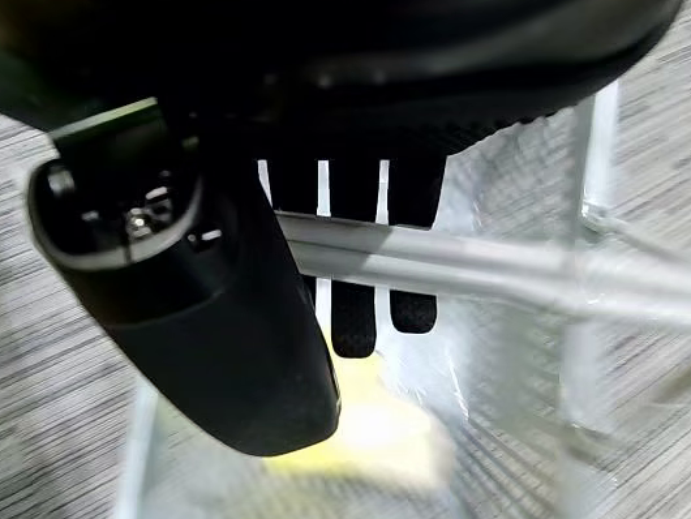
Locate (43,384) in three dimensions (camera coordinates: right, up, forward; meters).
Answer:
(-0.464, -0.191, 0.567)

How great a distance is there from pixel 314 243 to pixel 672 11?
0.077m

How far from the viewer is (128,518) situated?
0.603ft

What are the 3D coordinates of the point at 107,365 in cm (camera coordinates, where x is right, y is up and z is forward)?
(-37.3, -16.6, 58.6)

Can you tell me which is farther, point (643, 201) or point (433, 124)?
point (643, 201)

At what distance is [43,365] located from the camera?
0.578 m

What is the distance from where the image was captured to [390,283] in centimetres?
11.5

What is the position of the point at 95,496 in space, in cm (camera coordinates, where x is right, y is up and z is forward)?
(-35.2, -33.4, 51.4)

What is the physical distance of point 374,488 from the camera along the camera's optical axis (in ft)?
0.908

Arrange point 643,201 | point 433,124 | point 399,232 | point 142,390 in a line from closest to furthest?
point 433,124 < point 399,232 < point 142,390 < point 643,201

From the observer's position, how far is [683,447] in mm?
605

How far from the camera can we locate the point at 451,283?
0.387ft

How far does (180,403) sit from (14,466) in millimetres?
686

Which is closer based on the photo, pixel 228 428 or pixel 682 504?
pixel 228 428

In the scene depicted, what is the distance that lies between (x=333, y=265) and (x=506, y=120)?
56mm

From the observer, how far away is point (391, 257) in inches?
4.24

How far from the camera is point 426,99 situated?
0.056m

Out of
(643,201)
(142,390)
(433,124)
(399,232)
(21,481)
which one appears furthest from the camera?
(643,201)

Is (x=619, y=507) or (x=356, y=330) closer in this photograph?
(x=356, y=330)

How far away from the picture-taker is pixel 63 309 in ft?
2.018

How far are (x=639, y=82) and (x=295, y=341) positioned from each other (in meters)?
1.106

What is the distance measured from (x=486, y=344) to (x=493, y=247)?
0.226 metres
